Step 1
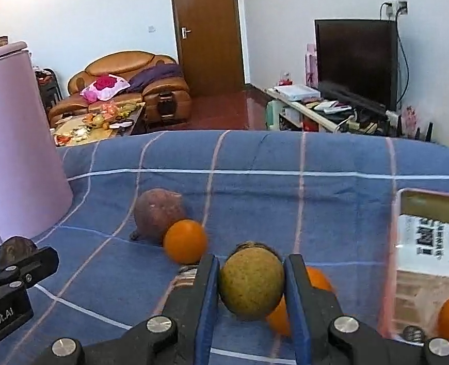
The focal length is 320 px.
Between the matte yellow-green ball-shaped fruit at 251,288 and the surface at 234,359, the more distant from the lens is the surface at 234,359.
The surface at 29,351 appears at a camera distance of 0.6 feet.
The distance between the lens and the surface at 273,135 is 1.1 feet.
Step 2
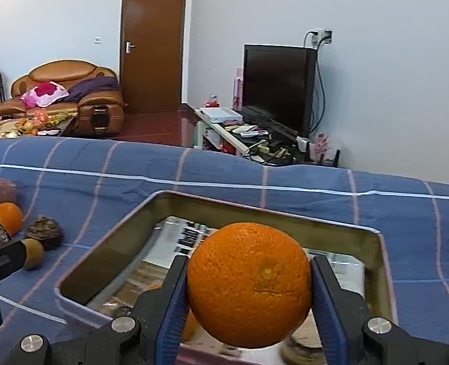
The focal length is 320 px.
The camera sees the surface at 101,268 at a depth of 0.7 feet.
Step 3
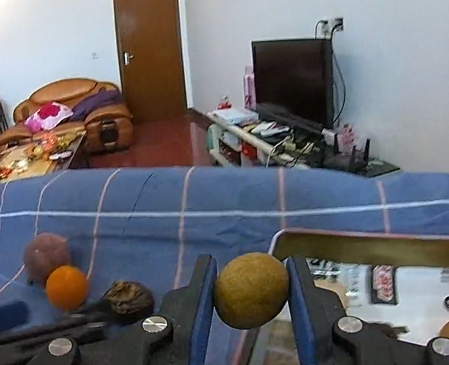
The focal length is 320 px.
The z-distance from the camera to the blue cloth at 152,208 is 1.0 feet.
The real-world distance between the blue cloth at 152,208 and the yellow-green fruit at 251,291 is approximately 0.7 feet.
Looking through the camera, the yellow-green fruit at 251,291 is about 0.3 feet away.
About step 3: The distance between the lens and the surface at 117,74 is 12.9 feet.
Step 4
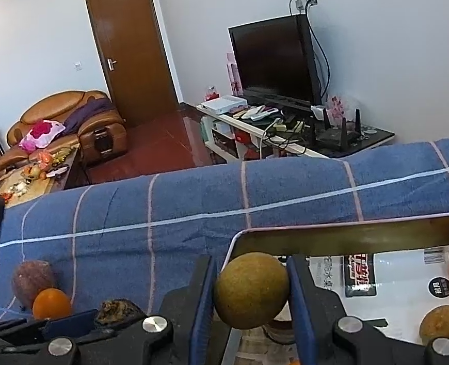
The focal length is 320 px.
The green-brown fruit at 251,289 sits 0.3 feet from the camera.
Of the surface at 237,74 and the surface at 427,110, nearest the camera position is the surface at 427,110.
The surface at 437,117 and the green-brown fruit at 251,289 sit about 4.0 feet from each other.
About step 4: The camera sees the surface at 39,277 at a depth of 0.8 feet.
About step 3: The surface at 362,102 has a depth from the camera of 4.6 feet.
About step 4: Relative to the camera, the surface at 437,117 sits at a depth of 3.2 feet.
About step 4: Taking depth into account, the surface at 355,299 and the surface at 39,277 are 0.9 feet apart.
